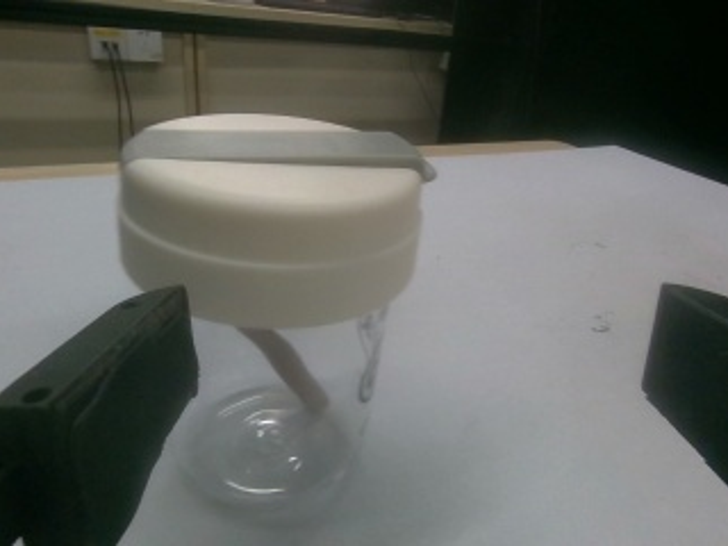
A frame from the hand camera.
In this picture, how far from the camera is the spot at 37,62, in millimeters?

1180 mm

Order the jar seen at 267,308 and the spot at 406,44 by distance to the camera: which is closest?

the jar seen at 267,308

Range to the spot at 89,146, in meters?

1.332 m

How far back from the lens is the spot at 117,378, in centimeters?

6.6 cm

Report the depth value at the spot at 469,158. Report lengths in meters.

0.561 m

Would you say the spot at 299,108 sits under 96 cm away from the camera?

no

